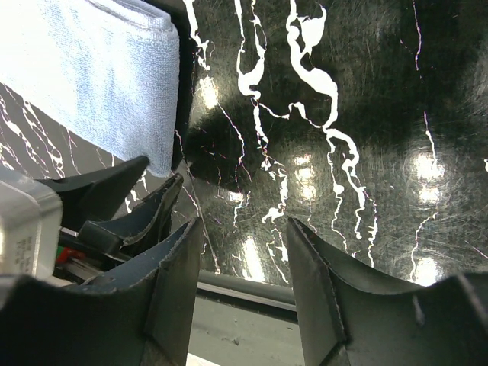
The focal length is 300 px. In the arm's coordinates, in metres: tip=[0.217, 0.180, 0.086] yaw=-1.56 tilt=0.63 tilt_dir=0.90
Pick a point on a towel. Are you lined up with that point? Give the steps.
Towel: pixel (95, 62)
Where the gripper would land, going straight down: (298, 169)
Error right in the picture: about -0.158 m
Error up in the picture: about 0.065 m
Picture right, in the arm's axes = (cos(yaw), sin(yaw)) = (cos(-1.56), sin(-1.56)) = (0.011, -1.000)
Picture up, in the arm's axes = (-sin(yaw), cos(yaw)) = (1.000, 0.011)
Move = error right * picture right + error up * picture up = -0.158 * (0.011, -1.000) + 0.065 * (1.000, 0.011) = (0.063, 0.159) m
Goal = tip + move = (0.217, 0.180) + (0.063, 0.159) = (0.280, 0.339) m
Length of the move = sqrt(0.063^2 + 0.159^2) = 0.171 m
Lined up (within 0.02 m)? 0.171 >= 0.02, so no
